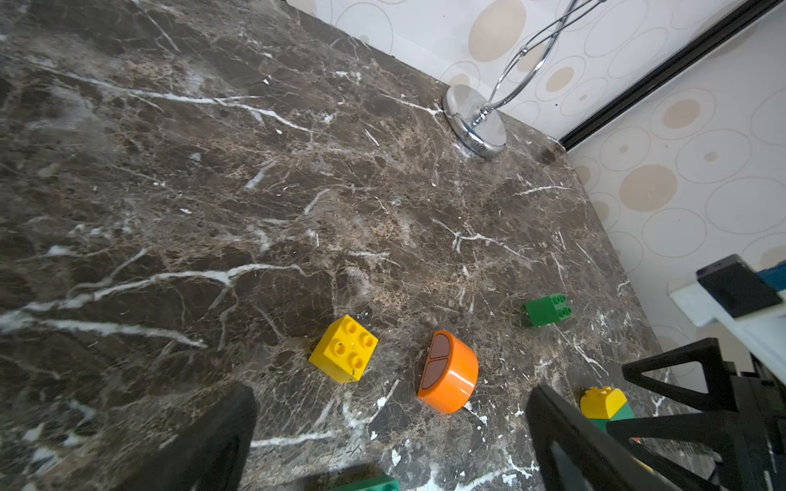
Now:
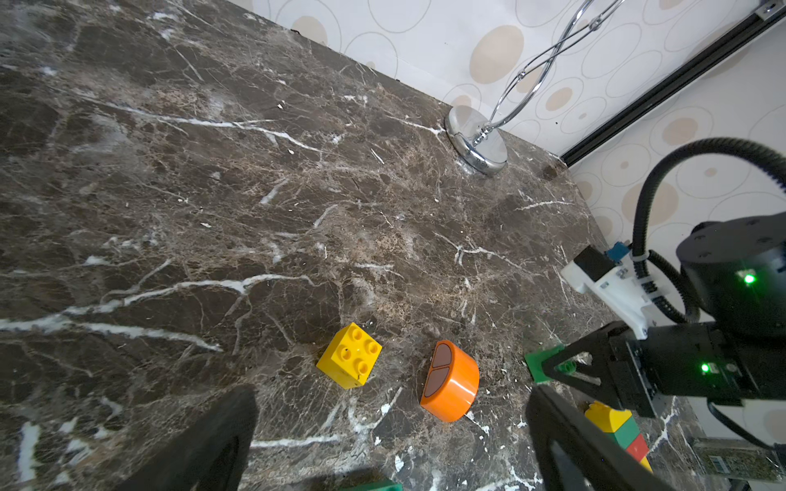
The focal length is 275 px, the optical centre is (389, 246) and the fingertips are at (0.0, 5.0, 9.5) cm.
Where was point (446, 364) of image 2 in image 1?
[444, 355]
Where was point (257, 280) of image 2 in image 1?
[243, 270]
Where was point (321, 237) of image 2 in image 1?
[312, 224]
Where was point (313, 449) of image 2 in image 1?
[306, 447]
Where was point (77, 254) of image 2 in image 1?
[38, 244]
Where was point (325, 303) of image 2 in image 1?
[318, 294]
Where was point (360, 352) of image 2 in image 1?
[355, 345]
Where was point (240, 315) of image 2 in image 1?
[225, 308]
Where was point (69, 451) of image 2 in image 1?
[35, 460]
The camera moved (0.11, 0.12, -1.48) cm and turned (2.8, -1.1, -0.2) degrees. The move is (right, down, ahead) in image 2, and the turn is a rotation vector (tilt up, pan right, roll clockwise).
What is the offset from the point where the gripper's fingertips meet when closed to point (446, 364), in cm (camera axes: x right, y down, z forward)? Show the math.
Match in image 1: (444, 355)
Lens distortion: small
Corrected for the turn = (444, 355) rotated by (-2.8, 1.1, 0.2) degrees = (450, 372)
Parallax in y = 372 - 364 = 8 px, too small to triangulate
Estimated depth ≈ 25.7 cm
Right of the camera ≈ 5.3 cm
Down from the camera ≈ 10.4 cm
From the fingertips = (right, down, depth) - fingertips = (5.3, 10.4, 25.7) - (0.0, 5.0, 9.5) = (5.3, 5.4, 16.2) cm
Between the fingers? no
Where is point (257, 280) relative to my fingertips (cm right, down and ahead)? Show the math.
Match in image 1: (243, 270)
Lens distortion: small
Corrected for the turn = (243, 270) rotated by (-2.8, 1.1, 0.2) degrees = (249, 283)
Parallax in x = 249 - 257 = -8 px, too small to triangulate
Estimated depth ≈ 23.2 cm
Right of the camera ≈ -11.1 cm
Down from the camera ≈ 2.7 cm
From the fingertips = (right, down, depth) - fingertips = (-11.1, 2.7, 23.2) - (0.0, 5.0, 9.5) = (-11.1, -2.3, 13.7) cm
Between the fingers? no
